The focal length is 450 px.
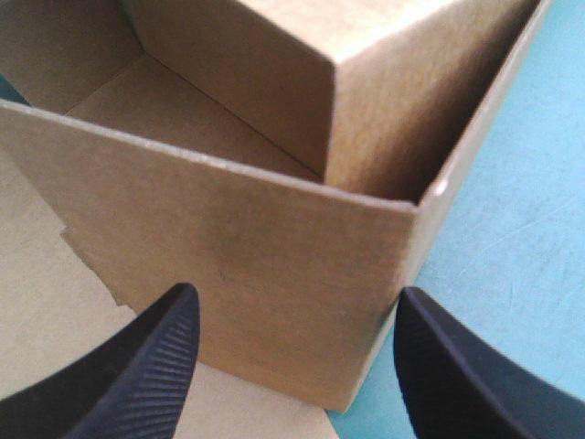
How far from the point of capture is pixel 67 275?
29.3 cm

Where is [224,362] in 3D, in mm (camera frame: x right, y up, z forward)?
(-37, -90, 248)

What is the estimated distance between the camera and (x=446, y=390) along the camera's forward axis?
0.09 metres

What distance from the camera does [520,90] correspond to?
318 millimetres

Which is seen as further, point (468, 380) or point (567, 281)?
point (567, 281)

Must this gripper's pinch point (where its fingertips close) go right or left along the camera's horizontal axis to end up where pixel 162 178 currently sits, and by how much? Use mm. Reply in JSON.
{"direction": "left", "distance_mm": 33}

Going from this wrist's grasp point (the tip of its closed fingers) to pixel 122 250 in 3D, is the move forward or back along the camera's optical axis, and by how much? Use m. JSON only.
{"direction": "forward", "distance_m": 0.045}

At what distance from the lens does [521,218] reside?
278 mm

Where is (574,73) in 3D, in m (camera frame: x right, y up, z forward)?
(0.198, 0.087, 0.319)

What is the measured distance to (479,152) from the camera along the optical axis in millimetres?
301

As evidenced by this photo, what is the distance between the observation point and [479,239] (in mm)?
275

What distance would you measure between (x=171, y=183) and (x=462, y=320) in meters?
0.20

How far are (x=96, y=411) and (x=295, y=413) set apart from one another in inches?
7.85

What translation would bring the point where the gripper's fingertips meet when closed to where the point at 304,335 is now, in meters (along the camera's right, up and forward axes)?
(0.003, -0.016, 0.038)

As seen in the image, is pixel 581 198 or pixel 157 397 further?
pixel 581 198

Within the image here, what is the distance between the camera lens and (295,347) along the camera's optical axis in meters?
0.18

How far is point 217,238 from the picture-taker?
12.5 centimetres

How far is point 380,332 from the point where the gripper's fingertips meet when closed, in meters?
0.04

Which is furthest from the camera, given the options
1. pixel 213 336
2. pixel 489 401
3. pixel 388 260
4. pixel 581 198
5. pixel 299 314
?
pixel 581 198

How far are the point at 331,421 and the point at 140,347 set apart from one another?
184 mm

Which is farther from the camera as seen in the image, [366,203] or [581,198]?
[581,198]

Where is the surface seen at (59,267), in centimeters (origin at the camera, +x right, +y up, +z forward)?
(-15.0, -4.5, 29.6)

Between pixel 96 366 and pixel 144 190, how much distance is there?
5.1 cm

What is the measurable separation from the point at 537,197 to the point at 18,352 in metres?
0.33

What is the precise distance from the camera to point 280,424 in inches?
9.49

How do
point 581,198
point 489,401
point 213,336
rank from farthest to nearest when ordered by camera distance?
point 581,198 > point 213,336 > point 489,401

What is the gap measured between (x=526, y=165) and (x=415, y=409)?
23.5cm
